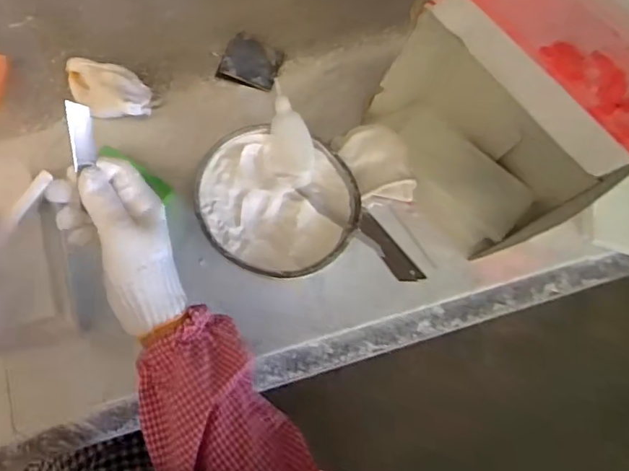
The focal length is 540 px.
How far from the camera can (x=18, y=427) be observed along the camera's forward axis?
19.06 inches

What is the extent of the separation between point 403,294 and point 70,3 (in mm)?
550

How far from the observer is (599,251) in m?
0.720

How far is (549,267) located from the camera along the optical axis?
0.689m

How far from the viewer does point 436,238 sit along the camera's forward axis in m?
0.640

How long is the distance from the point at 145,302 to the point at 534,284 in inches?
17.87

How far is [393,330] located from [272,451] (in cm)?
23.5

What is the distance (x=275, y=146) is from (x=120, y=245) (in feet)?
0.752

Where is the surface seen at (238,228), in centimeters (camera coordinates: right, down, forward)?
(-7.9, -0.8, 55.2)

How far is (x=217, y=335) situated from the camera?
0.426 meters

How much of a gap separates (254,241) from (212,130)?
5.97 inches

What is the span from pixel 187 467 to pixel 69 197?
0.213 meters

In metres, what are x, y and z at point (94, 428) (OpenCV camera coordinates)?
(-0.209, 0.180, 0.515)

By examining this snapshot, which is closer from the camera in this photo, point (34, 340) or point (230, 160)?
point (34, 340)

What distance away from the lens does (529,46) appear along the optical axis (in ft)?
1.413

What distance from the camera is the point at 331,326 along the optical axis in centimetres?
58.8

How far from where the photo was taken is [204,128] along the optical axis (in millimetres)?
611

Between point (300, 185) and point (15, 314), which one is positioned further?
point (300, 185)

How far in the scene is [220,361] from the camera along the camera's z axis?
0.412m

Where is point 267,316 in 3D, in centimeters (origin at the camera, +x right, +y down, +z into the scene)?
(-5.3, 7.8, 57.6)
